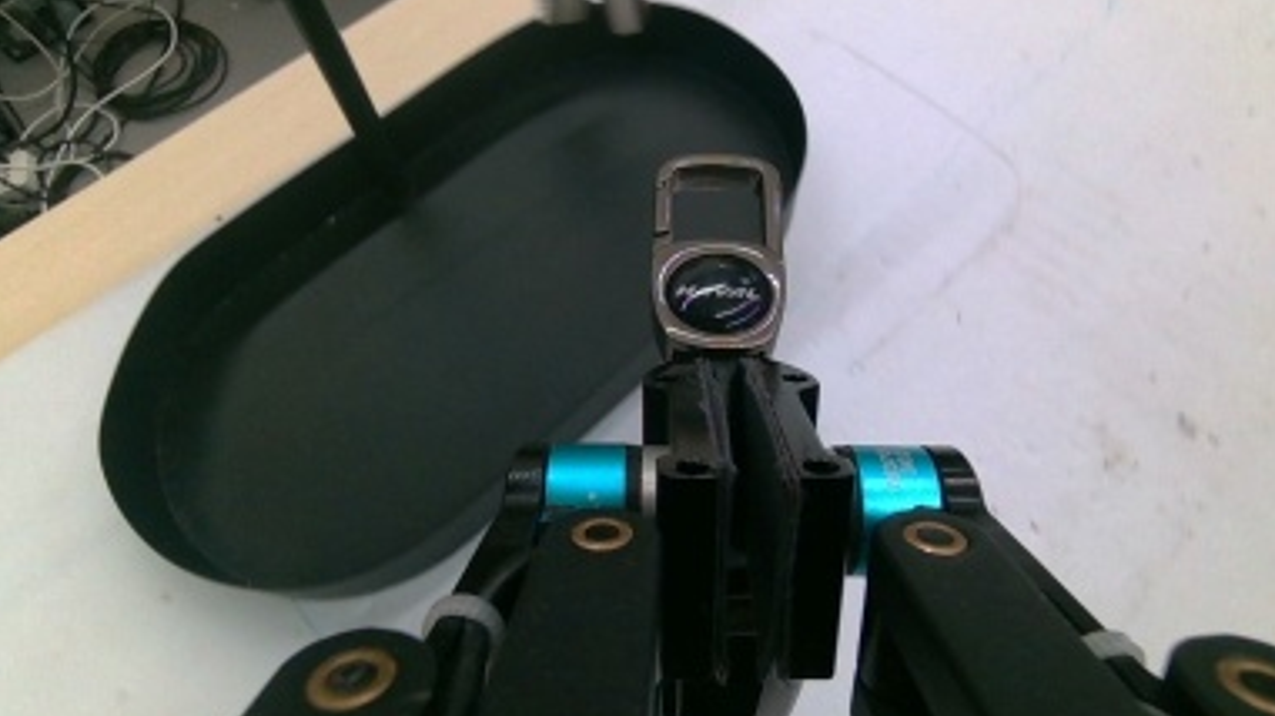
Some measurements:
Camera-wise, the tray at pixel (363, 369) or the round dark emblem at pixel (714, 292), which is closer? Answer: Closer: the round dark emblem
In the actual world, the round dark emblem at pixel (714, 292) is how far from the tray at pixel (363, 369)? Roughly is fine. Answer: About 20 cm, straight-line.
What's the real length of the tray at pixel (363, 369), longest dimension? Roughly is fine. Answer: Somewhere around 30 cm.
